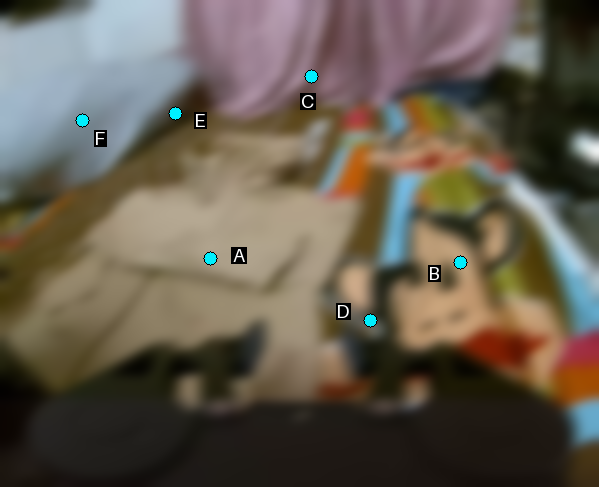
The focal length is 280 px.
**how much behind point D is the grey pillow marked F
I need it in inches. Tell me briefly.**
It's 13.7 inches deeper.

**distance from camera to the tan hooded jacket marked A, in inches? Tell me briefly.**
Approximately 16.6 inches.

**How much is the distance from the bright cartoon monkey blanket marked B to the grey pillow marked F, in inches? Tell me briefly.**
44.6 inches

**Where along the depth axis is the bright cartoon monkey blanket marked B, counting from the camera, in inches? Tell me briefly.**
13.2 inches, roughly.

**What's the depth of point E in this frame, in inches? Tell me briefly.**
Approximately 39.9 inches.

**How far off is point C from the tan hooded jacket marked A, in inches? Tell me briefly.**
Just about 41.7 inches.

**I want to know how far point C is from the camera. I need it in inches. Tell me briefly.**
I'd estimate 42.2 inches.

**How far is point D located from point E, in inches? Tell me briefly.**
roughly 46.4 inches

